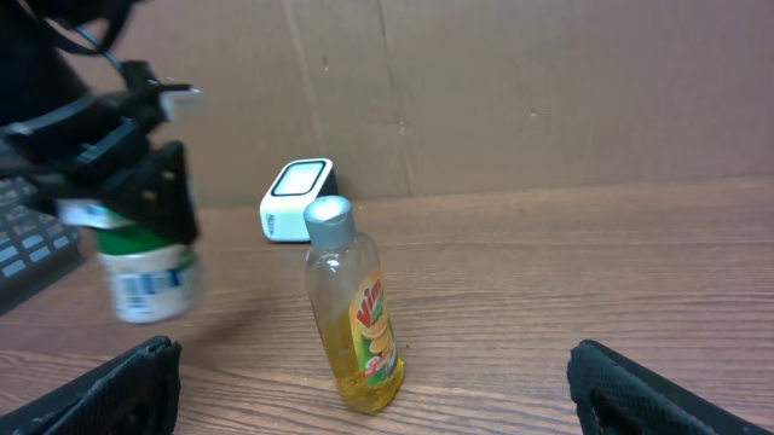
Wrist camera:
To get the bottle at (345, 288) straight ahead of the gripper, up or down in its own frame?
down
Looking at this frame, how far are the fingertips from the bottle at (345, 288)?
~162mm
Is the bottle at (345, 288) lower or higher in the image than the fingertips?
higher
